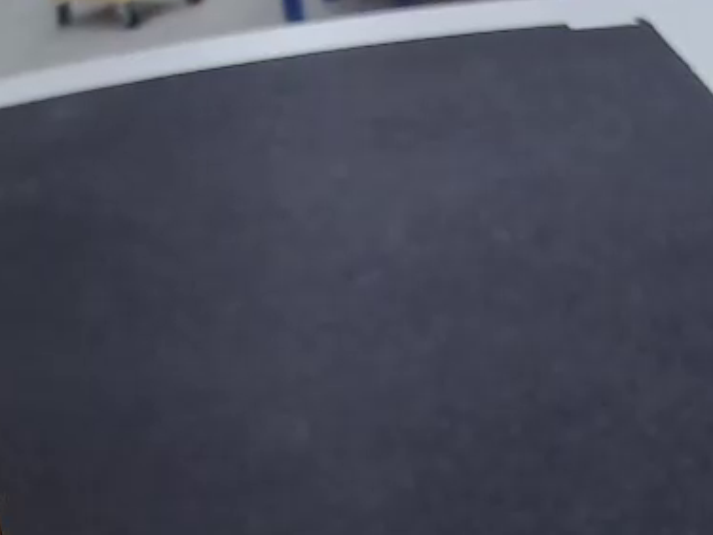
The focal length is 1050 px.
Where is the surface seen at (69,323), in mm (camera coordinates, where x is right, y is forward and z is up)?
(-163, 576, -30)

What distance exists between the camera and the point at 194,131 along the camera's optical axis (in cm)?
84.2

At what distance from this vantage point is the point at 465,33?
3.284ft

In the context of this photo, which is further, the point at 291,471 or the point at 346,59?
the point at 346,59

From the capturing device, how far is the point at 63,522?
0.42 meters

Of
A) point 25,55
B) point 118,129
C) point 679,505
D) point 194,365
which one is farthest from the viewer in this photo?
point 25,55

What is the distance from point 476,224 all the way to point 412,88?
0.28m

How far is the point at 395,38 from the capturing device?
1013 millimetres

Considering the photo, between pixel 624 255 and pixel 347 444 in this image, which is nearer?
pixel 347 444

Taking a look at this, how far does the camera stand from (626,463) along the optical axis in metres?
0.41

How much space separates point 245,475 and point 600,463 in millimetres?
148

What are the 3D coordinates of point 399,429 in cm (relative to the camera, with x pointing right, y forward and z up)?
(1.8, 44.9, -7.0)

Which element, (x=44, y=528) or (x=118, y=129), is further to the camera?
(x=118, y=129)

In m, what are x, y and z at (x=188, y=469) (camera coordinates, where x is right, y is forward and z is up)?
(-0.073, 0.443, -0.087)

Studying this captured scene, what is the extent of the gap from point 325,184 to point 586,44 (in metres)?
0.35

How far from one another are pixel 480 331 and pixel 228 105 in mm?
452

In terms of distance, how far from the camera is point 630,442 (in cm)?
41.6

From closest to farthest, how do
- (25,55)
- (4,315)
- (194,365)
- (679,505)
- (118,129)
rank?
(679,505) → (194,365) → (4,315) → (118,129) → (25,55)

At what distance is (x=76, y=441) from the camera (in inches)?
18.59

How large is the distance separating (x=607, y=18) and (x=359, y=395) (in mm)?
657

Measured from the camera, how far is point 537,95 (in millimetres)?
808

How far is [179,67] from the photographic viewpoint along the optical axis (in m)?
1.04

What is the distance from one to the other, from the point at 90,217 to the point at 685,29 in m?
0.58
